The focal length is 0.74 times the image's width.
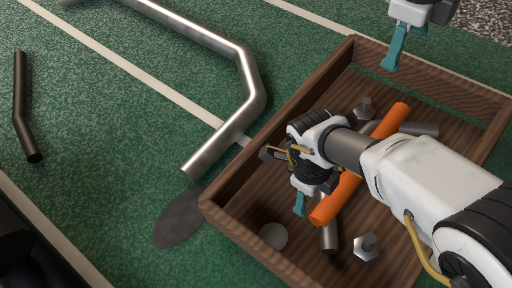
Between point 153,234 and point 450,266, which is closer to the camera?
point 450,266

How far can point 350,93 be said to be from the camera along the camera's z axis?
38.01 inches

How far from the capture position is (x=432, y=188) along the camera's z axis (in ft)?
1.008

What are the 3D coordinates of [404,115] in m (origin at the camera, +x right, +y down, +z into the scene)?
(0.337, -0.065, 0.862)

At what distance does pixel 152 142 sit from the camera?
959mm

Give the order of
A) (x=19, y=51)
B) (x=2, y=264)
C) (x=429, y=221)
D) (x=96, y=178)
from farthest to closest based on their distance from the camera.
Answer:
(x=19, y=51)
(x=96, y=178)
(x=2, y=264)
(x=429, y=221)

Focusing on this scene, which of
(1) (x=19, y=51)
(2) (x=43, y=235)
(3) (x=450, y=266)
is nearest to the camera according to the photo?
(3) (x=450, y=266)

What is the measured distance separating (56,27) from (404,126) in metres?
1.123

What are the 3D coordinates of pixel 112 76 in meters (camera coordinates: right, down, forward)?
(-0.416, -0.196, 1.102)

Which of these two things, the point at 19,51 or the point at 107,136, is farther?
the point at 19,51

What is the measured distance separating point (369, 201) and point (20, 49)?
3.781ft

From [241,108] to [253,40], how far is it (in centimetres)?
29.6

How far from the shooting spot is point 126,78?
3.582ft

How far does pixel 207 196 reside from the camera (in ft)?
2.391

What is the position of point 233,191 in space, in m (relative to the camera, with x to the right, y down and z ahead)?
(-0.047, 0.099, 0.793)

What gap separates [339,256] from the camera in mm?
750

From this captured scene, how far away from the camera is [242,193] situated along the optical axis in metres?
0.846

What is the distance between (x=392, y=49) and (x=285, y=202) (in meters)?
0.421

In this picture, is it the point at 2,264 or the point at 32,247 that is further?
the point at 32,247

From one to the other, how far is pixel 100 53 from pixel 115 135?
32.3 centimetres

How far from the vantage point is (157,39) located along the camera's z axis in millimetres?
1169

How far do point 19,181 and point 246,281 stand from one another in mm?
621

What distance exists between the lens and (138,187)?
2.930ft
